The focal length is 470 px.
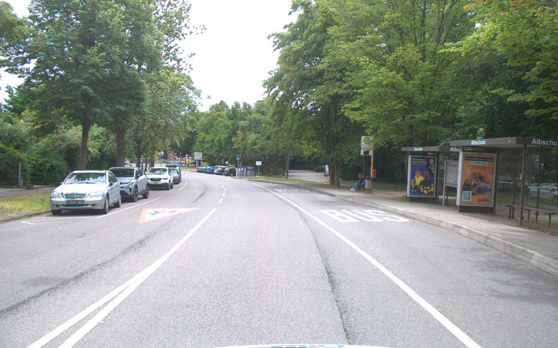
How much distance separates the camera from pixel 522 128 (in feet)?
77.6

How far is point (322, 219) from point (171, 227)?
470cm

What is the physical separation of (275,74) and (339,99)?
6.57 m

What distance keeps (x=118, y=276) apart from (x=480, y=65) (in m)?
22.3

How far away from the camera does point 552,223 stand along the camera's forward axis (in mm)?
13830

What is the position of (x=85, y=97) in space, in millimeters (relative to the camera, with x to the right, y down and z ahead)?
(-9373, -3312, 22149)

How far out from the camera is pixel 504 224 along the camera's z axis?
1259 cm

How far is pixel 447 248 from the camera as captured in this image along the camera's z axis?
9176 mm

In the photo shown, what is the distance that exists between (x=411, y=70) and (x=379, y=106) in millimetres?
2365

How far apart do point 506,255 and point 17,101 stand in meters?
62.1

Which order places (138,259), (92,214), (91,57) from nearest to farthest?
(138,259), (92,214), (91,57)

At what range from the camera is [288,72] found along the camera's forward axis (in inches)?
1389

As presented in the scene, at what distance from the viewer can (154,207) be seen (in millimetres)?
17897

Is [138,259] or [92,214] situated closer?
[138,259]

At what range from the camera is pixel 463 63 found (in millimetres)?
23871

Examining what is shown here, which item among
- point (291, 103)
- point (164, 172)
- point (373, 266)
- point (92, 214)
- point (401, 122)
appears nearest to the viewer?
point (373, 266)

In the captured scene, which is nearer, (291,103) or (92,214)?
(92,214)

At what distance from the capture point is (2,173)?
25.0m

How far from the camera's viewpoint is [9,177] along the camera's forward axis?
25372mm

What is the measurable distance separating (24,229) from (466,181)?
45.1 ft

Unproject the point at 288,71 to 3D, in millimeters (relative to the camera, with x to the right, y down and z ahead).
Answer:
(362, -7492, 36766)

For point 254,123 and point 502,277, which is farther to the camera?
point 254,123

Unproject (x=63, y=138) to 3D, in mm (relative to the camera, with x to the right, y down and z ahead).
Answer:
(-15080, -2124, 32153)
